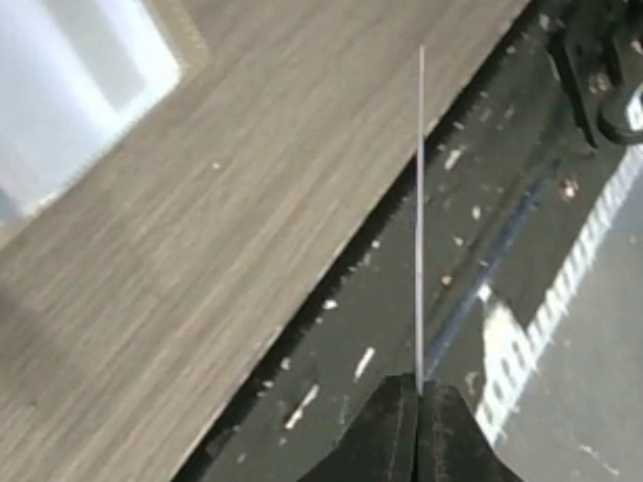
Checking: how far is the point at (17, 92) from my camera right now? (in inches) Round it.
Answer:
8 in
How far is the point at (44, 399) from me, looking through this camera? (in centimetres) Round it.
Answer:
24 cm
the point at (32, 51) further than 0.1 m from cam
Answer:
yes
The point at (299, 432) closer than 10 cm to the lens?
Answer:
no
